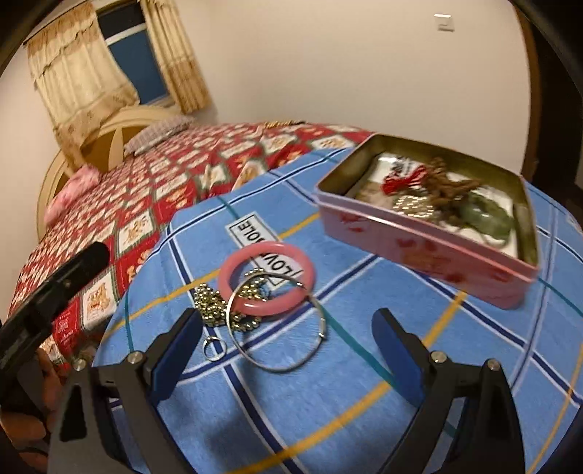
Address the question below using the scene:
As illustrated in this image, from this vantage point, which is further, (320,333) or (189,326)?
(320,333)

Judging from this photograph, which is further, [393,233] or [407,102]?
[407,102]

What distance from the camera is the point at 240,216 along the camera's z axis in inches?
9.43

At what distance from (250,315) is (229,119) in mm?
2380

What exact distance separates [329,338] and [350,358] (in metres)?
0.020

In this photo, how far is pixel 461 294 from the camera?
4.98 inches

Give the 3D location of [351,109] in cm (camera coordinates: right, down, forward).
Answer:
(43.8, -92.0, 122.2)

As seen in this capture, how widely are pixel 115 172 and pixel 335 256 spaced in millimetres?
1692

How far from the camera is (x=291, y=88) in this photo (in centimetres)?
143.5

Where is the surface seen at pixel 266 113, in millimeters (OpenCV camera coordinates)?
(-178, -1293, 1859)

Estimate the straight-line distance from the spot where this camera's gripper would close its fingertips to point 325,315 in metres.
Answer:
0.035

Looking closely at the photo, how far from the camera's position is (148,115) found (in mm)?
1446

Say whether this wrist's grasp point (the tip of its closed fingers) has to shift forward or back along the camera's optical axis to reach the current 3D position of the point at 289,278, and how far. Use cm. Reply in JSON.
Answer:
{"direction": "forward", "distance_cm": 4.8}

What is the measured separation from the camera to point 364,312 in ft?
0.469

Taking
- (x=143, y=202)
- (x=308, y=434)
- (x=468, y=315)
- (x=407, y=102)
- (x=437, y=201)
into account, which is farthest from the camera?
(x=407, y=102)

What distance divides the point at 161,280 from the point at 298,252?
0.458 ft

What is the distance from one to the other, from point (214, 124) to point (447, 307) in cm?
241.7

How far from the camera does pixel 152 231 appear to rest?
12.18 inches

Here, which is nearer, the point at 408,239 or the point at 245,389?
the point at 245,389

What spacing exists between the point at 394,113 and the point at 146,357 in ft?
4.740

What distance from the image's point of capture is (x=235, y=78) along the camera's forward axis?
1.773 m

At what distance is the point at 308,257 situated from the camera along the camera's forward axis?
190mm

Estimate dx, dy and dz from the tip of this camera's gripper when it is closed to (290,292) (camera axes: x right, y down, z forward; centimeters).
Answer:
(0.3, -0.5, 3.2)

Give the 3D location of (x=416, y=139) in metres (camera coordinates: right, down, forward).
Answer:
(0.769, -0.640, 1.021)

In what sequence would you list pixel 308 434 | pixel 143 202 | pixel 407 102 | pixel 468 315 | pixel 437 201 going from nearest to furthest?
pixel 308 434, pixel 468 315, pixel 437 201, pixel 143 202, pixel 407 102

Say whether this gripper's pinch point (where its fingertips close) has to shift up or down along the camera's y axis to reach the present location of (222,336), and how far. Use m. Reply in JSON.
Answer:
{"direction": "down", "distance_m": 0.029}

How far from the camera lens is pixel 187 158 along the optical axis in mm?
630
